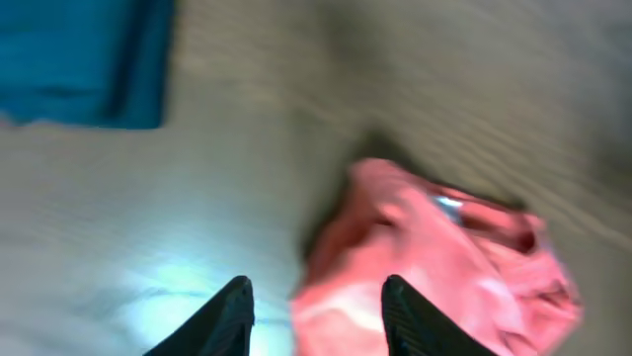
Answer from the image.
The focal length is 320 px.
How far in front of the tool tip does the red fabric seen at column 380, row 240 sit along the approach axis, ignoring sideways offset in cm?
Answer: 14.0 cm
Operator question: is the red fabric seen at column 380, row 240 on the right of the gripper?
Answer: yes
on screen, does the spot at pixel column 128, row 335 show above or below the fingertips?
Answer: below
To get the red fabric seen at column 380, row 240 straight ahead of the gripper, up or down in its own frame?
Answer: down
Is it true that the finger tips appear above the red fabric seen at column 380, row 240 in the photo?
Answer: no
